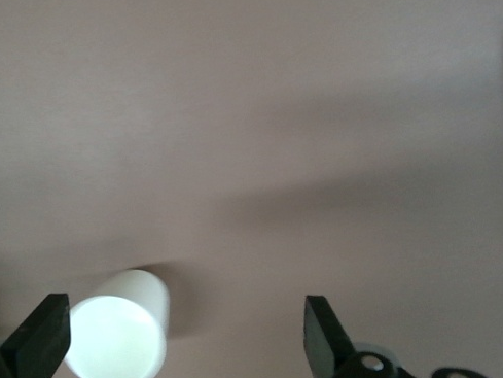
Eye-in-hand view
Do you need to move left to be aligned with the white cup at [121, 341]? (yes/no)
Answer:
Yes
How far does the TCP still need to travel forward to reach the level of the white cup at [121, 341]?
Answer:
128 mm from the fingertips.
